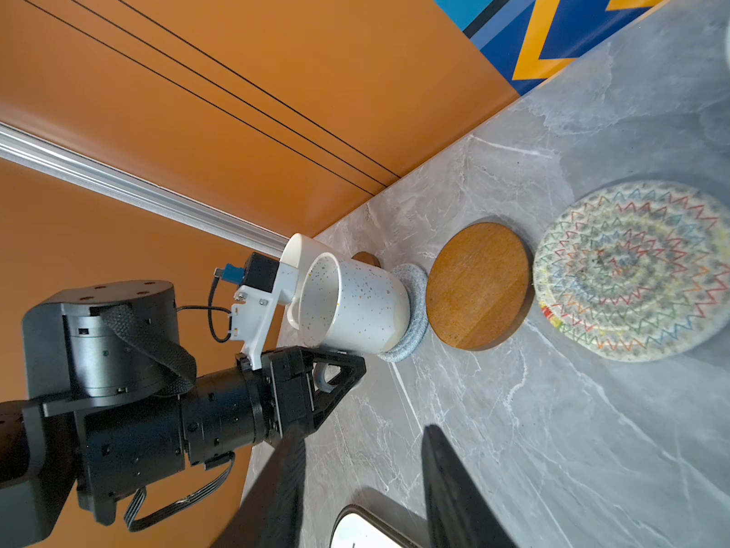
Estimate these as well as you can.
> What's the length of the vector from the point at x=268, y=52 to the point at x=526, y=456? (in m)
It's about 0.425 m.
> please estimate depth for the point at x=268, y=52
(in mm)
About 334 mm.
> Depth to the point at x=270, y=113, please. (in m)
I'd estimate 0.415 m.
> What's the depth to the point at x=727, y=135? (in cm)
Close to 16.8 cm.
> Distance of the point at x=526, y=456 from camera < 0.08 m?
no
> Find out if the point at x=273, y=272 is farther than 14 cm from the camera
yes
